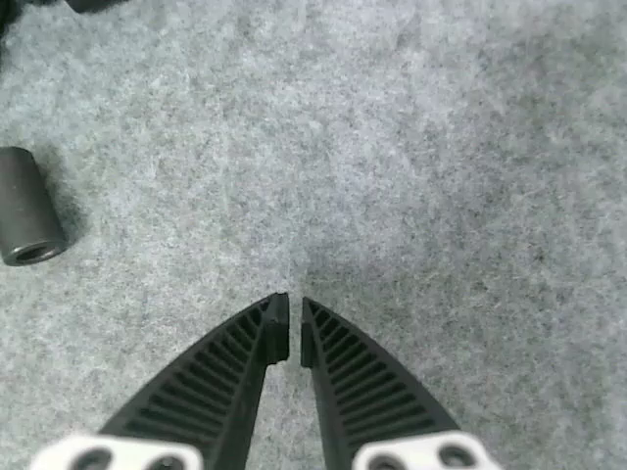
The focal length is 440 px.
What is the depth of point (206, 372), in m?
0.092
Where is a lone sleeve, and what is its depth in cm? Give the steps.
Location: (29, 220)
Edges: (33, 157), (33, 262)
Apparent size = 262 - 157 = 105 px
Real size ≈ 3.5 cm
Distance = focal length × real size / apparent size = 440 × 3.5 / 105 = 14.7 cm
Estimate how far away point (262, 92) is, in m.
0.146
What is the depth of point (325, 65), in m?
0.145
